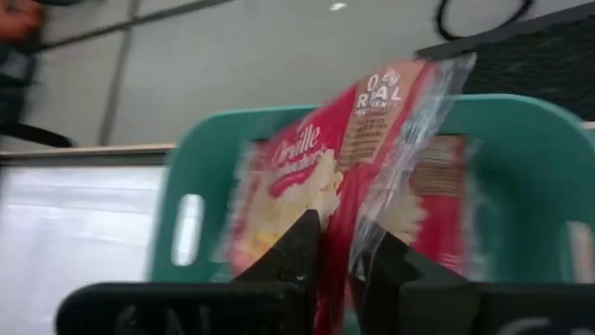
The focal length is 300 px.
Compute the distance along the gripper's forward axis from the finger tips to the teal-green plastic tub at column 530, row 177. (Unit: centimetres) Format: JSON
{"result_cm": 8.0}
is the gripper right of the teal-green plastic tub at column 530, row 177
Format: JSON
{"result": false}
